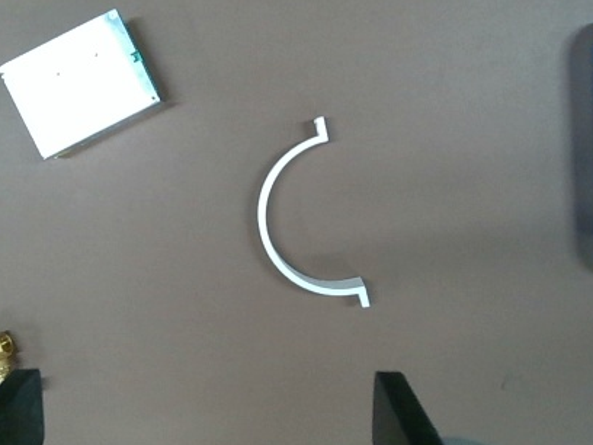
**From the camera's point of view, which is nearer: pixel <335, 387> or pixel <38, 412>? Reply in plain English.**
Of pixel <335, 387> and pixel <38, 412>, the camera is closer to pixel <38, 412>.

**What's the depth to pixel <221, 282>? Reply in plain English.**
Measured from the camera, pixel <221, 282> is 59.9 cm away.

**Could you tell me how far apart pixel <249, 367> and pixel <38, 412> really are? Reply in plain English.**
The 3D distance between pixel <249, 367> and pixel <38, 412> comes to 47.7 cm.

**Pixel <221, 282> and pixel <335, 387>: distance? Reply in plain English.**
The 3D distance between pixel <221, 282> and pixel <335, 387> comes to 16.8 cm.

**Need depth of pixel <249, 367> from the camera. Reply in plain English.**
Relative to the camera, pixel <249, 367> sits at a depth of 61.5 cm.

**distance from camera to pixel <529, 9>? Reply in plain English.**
Pixel <529, 9> appears at a camera distance of 58.7 cm.

